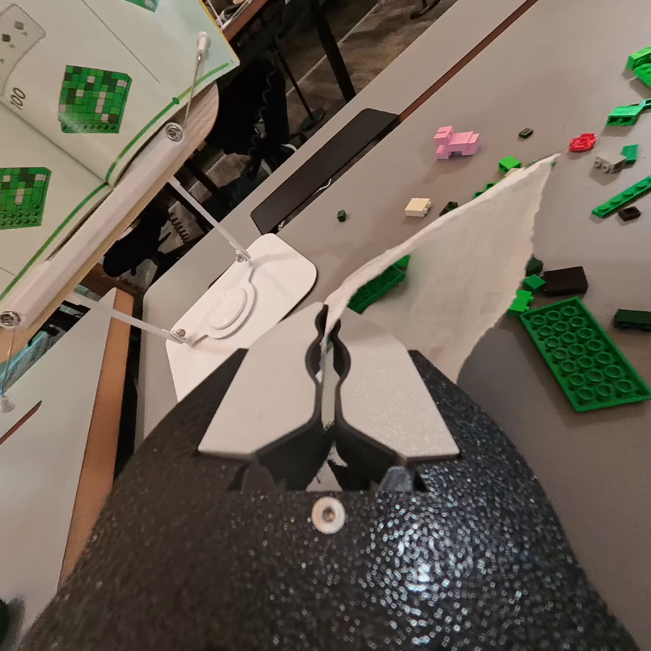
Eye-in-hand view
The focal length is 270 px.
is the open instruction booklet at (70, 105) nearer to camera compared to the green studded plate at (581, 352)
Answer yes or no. no
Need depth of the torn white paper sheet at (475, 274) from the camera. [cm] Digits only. 12.5
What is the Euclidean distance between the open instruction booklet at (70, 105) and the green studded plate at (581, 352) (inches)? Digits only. 14.4
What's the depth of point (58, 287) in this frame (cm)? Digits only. 21.7
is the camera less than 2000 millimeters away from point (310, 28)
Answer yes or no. no
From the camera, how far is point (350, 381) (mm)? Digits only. 83
